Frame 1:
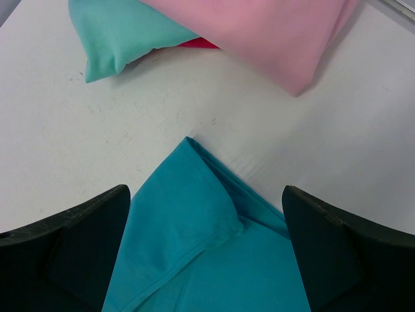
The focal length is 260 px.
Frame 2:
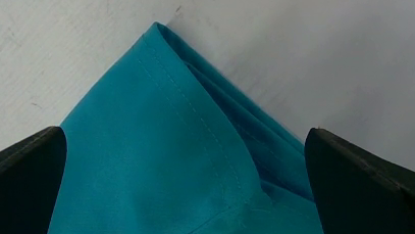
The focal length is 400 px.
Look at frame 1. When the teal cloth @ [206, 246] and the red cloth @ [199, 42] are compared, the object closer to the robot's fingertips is the teal cloth.
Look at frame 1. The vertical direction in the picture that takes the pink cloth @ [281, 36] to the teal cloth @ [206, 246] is down.
